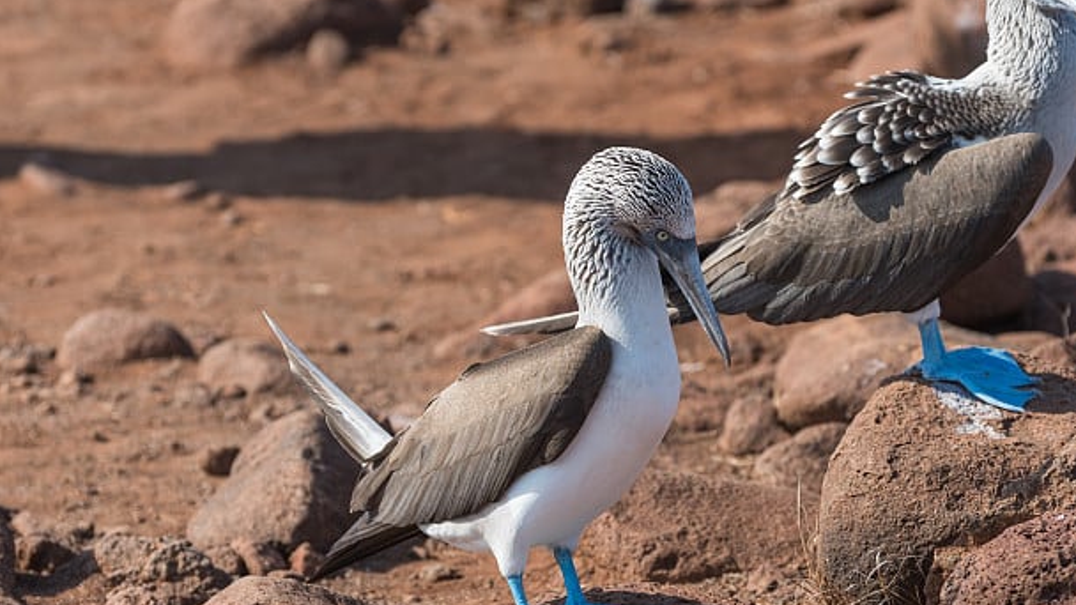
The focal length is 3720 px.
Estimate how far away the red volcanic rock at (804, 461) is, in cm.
1436.7
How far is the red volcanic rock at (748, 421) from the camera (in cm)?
1560.9
